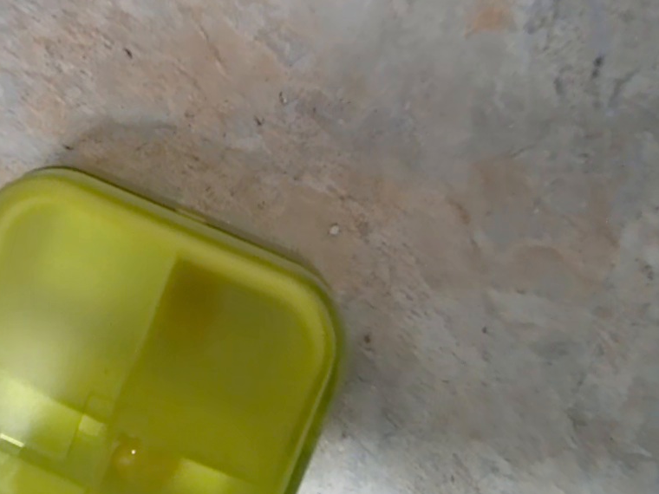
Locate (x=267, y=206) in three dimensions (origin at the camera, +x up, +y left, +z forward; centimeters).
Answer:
(0.8, 1.4, 11.9)

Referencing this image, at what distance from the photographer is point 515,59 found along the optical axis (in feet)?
0.39

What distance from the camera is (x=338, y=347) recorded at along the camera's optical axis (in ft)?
0.41

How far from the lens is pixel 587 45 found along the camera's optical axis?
0.12m

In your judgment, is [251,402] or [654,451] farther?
[654,451]

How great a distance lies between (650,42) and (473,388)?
7.1 cm

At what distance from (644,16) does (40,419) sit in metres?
0.14

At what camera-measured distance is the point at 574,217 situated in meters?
0.12

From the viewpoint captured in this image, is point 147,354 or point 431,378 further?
point 431,378

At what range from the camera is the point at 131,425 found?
0.11m

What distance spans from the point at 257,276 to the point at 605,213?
0.07 m

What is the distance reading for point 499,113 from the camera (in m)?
0.12

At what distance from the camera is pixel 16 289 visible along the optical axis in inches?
4.09

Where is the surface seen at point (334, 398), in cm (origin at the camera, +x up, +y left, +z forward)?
(-2.9, 0.0, 12.7)

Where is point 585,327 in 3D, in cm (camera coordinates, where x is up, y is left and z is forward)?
(-1.5, -5.0, 13.0)

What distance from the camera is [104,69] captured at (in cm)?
11.0

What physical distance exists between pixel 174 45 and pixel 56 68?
0.03 meters

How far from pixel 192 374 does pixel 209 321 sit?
10mm

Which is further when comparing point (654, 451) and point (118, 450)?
point (654, 451)

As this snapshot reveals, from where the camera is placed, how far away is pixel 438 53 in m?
0.12

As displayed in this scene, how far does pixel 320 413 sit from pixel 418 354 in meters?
0.02
